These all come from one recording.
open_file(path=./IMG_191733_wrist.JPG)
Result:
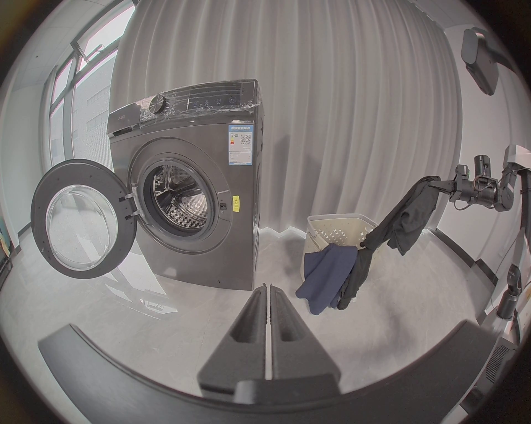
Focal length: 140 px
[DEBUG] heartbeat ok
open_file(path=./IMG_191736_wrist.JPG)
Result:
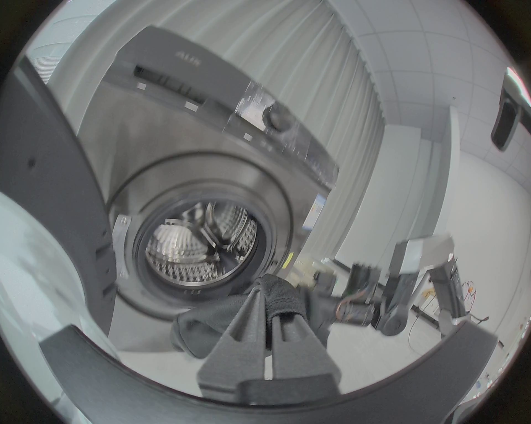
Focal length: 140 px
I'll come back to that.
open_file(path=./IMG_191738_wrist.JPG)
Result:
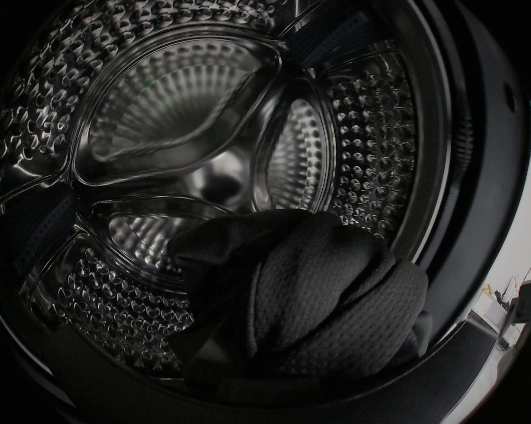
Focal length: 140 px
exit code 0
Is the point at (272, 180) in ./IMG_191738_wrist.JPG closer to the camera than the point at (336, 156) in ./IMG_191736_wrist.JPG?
yep

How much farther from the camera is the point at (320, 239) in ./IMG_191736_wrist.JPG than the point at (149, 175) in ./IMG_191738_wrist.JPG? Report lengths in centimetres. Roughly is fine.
154 centimeters

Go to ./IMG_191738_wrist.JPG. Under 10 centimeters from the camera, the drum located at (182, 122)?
nope

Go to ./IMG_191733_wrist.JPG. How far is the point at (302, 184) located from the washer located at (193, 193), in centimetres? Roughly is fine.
72 centimeters

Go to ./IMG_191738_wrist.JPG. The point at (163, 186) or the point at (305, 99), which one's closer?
the point at (163, 186)

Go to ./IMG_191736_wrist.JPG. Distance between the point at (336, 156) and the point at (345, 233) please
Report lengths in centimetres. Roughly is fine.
139 centimeters

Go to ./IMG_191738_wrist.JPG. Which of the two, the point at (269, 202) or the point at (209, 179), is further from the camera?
the point at (269, 202)

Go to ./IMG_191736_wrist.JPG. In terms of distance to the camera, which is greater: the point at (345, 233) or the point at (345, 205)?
the point at (345, 233)

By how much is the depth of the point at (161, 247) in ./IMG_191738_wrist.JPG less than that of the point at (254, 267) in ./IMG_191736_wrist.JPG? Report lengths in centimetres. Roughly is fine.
20 centimeters

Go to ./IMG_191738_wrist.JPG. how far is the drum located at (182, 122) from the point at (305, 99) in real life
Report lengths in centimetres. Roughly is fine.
22 centimeters

